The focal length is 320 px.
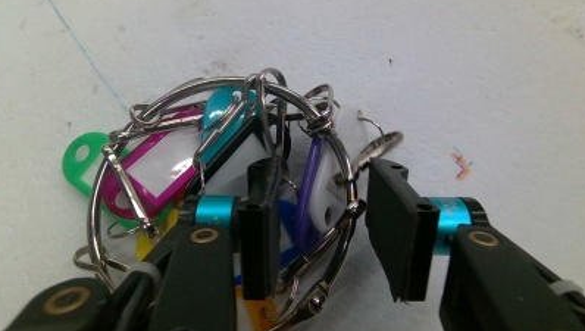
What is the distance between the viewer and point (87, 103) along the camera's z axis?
0.449 ft

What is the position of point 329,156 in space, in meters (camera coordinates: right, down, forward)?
(0.012, -0.003, 0.102)

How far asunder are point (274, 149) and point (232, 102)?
20 millimetres

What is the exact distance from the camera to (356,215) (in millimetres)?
104

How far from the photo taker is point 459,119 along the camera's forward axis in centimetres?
13.1

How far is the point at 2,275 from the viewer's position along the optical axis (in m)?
0.112

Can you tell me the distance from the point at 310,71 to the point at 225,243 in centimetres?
9.8

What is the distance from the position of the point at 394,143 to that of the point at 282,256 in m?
0.063

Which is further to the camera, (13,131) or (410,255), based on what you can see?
(13,131)

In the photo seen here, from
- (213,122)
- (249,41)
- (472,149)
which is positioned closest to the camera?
(213,122)

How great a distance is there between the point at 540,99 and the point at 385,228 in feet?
0.348

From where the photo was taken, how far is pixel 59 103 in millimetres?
137

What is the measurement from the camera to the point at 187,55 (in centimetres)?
14.5

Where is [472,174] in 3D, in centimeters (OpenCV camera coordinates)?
(6.9, 0.3, 12.2)

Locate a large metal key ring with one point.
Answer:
(166, 103)

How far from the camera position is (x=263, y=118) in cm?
10.3

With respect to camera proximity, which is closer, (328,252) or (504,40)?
(328,252)

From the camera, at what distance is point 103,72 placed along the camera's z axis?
5.61 inches
